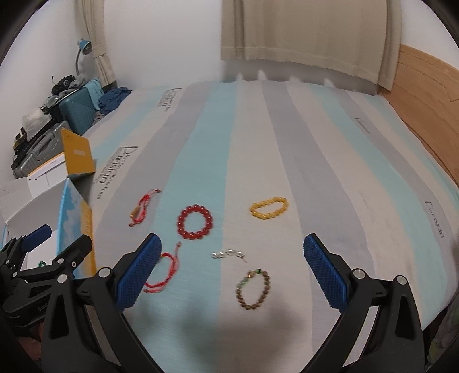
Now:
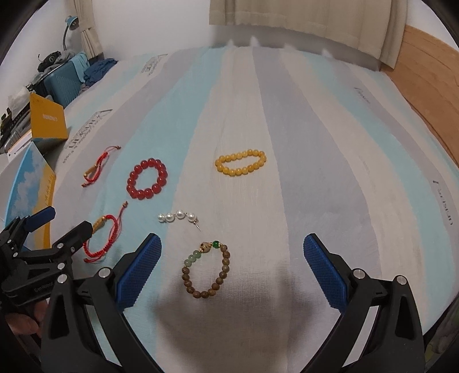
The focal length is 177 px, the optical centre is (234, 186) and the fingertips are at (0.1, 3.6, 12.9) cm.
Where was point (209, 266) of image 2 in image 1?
[255, 287]
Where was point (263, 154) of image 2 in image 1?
[285, 200]
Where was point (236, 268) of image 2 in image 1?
[276, 288]
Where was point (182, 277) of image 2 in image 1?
[236, 296]
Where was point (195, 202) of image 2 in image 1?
[239, 241]
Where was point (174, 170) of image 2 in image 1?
[217, 215]
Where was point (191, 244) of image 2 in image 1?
[241, 272]
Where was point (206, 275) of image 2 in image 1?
[254, 293]
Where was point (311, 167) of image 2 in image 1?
[322, 208]
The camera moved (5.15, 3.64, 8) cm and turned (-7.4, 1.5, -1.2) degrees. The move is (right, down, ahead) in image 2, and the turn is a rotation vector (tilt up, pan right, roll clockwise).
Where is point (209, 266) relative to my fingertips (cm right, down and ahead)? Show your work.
Match in image 1: (255, 287)
Lens distortion: too large to triangulate
Depth by eye ~ 18.1 cm
Right of the camera ~ -2.7 cm
Down from the camera ~ 8.9 cm
From the fingertips = (right, down, depth) - fingertips = (-2.7, 8.9, 18.1) - (0.1, 3.6, 12.9) = (-2.8, 5.3, 5.2) cm
Between the fingers? no
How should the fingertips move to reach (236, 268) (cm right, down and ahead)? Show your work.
Match in image 1: (276, 288)
Lens distortion: too large to triangulate
Depth by eye ~ 18.0 cm
Right of the camera ~ 0.2 cm
Down from the camera ~ 9.0 cm
From the fingertips = (right, down, depth) - fingertips = (0.2, 9.0, 18.0) - (0.1, 3.6, 12.9) = (0.1, 5.4, 5.1) cm
Between the fingers? no
